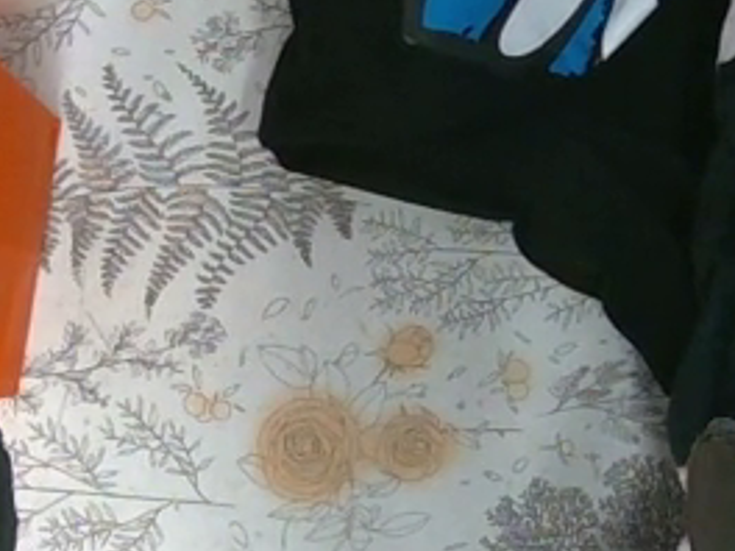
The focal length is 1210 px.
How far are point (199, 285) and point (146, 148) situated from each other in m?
0.059

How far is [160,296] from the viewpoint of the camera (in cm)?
48.3

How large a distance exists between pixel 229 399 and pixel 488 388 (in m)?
0.104

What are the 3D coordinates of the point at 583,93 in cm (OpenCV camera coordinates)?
(8.5, -7.2, 47.8)

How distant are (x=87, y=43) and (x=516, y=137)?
17.7 cm

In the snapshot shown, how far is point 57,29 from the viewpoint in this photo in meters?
0.488

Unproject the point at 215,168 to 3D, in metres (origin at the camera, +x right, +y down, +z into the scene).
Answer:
(-0.061, -0.043, 0.488)

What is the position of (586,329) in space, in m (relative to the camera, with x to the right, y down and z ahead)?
(0.089, 0.022, 0.493)

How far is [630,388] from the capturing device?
0.493 metres

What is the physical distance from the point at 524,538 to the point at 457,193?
14.2 cm

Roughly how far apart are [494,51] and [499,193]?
55 millimetres

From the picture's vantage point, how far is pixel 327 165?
48.0cm

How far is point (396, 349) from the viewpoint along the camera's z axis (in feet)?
1.599

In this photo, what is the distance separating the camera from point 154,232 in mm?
484

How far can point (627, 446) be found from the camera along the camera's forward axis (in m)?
0.491

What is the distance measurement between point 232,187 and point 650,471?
0.673 ft

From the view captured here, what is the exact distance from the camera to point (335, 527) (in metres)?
0.481

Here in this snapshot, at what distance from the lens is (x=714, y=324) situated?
410mm
